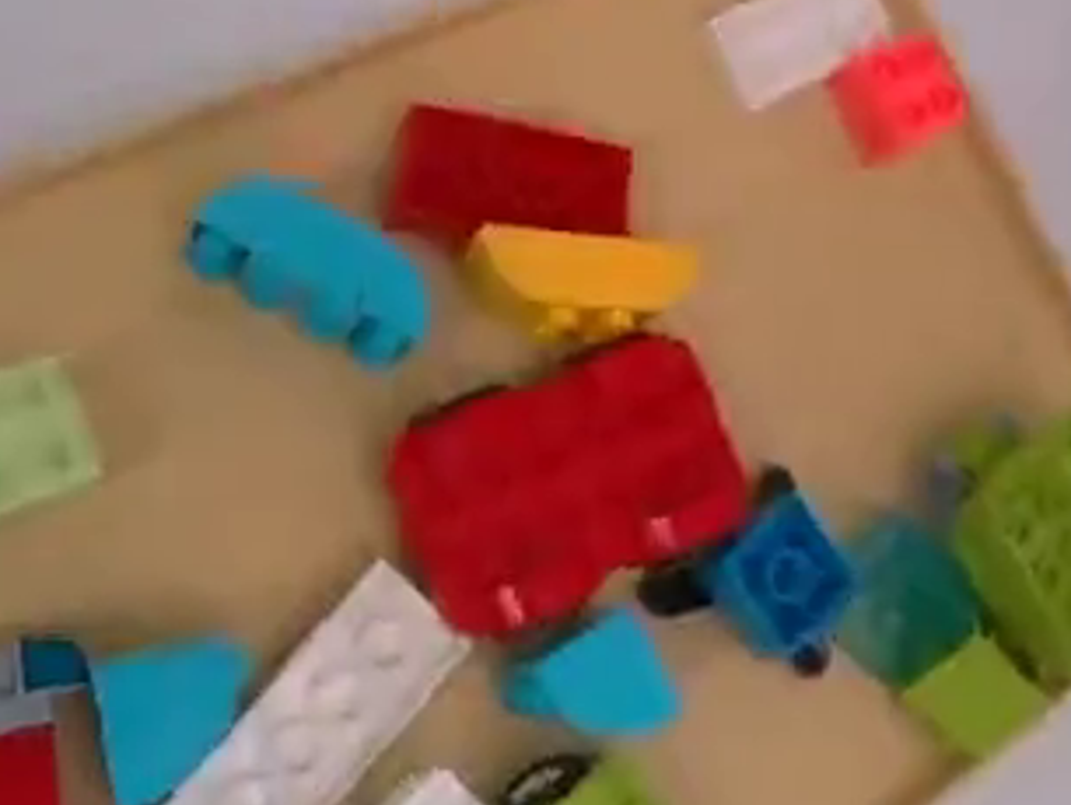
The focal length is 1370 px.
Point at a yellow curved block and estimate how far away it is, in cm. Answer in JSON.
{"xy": [582, 274], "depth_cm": 36.3}
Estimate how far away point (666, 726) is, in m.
0.375
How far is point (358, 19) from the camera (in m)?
0.395
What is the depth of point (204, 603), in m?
0.338
